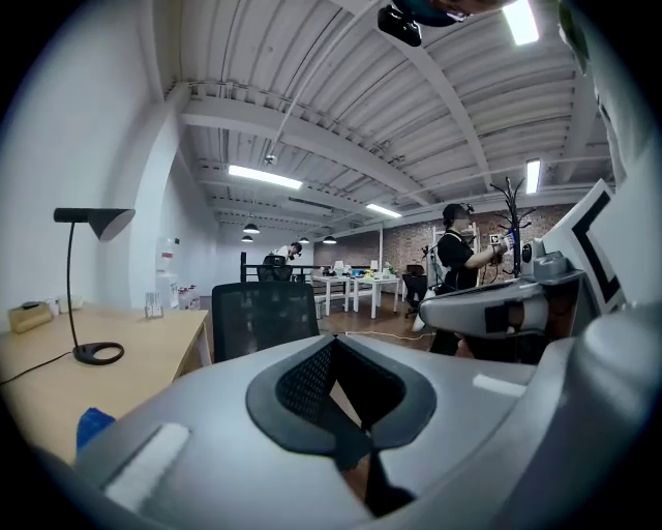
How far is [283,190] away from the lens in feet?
11.481

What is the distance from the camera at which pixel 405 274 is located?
2.786 meters

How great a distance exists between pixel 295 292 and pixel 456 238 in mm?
1245

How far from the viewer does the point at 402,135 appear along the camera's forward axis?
1828mm

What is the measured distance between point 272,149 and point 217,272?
4.282 m

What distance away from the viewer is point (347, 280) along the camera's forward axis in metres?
3.306

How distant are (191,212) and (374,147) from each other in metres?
3.815

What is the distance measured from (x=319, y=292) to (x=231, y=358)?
137.55 inches

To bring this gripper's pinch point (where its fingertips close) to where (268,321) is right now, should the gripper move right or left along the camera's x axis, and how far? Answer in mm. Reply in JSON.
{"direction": "left", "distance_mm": 300}

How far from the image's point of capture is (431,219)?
4.041m

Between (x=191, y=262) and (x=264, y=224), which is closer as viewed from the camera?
(x=191, y=262)

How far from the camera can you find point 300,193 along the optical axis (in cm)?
374.1

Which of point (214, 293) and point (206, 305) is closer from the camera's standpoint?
point (214, 293)

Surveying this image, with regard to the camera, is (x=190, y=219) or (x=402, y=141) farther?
(x=190, y=219)

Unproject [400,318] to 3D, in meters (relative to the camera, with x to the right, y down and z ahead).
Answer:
(1.364, 1.121, 2.862)

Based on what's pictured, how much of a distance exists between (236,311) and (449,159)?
3624 mm

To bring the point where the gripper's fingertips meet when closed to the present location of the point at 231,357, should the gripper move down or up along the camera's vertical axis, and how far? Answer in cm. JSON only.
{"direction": "down", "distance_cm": 34.1}

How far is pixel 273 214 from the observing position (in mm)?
4695

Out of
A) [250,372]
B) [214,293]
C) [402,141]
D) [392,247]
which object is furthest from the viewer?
[392,247]

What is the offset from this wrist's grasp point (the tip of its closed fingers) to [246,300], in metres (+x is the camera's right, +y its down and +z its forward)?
(-0.397, 0.122, 0.537)

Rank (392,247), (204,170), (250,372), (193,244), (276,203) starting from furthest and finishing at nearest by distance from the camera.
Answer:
(392,247), (276,203), (193,244), (204,170), (250,372)

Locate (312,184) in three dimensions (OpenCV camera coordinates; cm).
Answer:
(-49.0, -195.7, 368.4)

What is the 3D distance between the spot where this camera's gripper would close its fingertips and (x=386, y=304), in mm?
4152

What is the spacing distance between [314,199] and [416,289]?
10.678 ft

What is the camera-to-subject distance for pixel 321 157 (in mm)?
2591

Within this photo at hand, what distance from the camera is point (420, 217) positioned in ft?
14.235

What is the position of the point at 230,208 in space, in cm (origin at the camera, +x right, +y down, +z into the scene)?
(-306.5, -161.0, 406.0)
